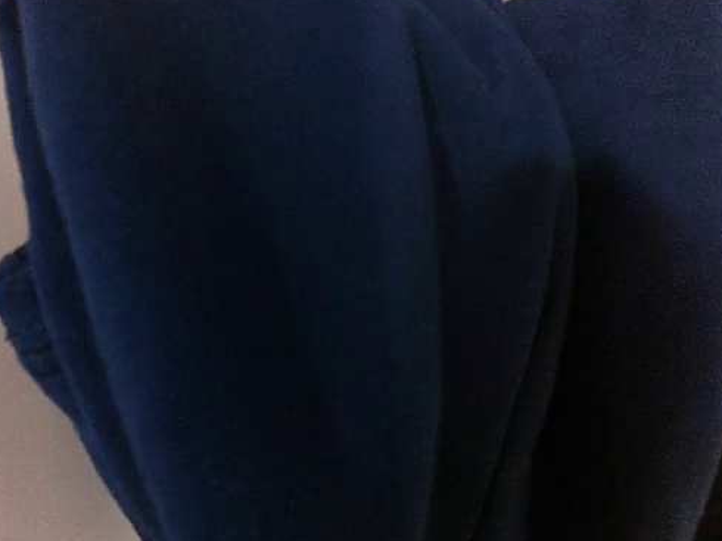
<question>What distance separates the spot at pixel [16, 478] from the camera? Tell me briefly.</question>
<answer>From the lens, the spot at pixel [16, 478] is about 0.165 m away.</answer>
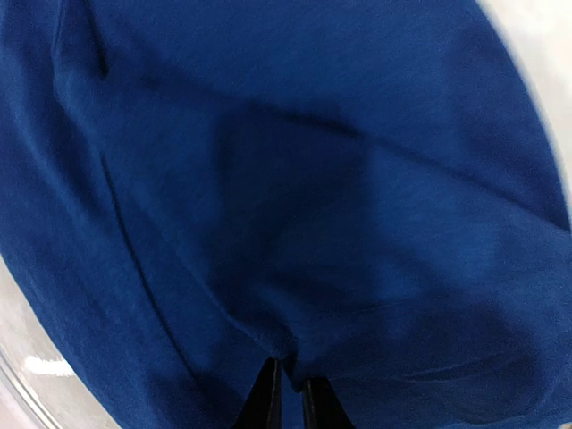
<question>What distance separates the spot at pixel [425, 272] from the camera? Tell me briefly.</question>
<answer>From the lens, the spot at pixel [425, 272] is about 0.090 m away.</answer>
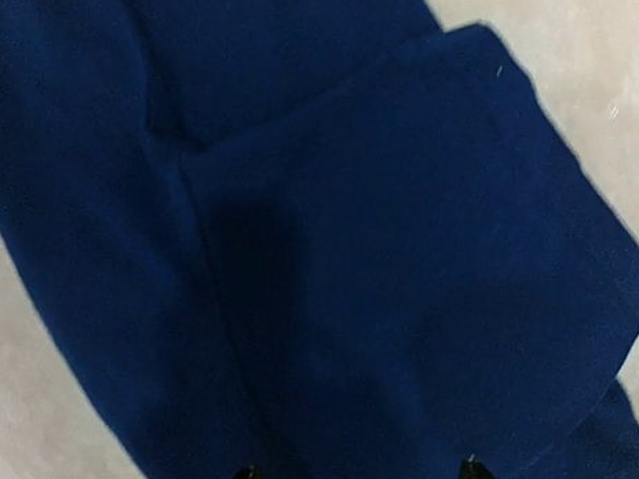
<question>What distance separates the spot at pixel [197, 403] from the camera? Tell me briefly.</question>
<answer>From the lens, the spot at pixel [197, 403] is about 0.181 m away.</answer>
